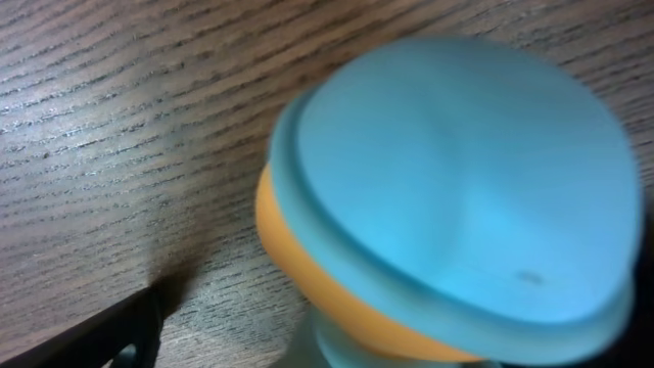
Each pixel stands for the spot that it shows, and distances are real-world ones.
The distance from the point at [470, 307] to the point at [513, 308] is 1 cm.
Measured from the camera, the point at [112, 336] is 7 cm away.
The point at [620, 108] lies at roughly 8 cm from the camera.
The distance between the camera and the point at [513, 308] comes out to 7 cm.
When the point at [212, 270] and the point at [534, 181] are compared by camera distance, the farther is the point at [212, 270].
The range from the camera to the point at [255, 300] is 10 cm.
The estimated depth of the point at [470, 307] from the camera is 7 cm.
